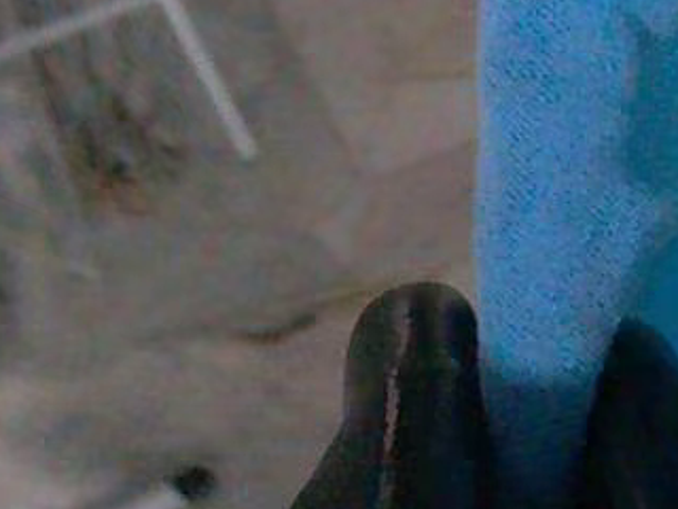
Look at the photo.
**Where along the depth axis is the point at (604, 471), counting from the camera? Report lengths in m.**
0.061

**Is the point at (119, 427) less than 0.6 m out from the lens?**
Nope.

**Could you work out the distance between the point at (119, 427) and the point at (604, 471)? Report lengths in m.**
0.862

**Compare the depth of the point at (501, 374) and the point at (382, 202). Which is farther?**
point at (382, 202)

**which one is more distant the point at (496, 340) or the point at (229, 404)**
point at (229, 404)

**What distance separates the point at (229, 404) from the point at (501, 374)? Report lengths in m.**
0.795

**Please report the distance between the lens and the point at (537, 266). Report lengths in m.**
0.067

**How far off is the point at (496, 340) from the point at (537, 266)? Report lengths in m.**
0.007

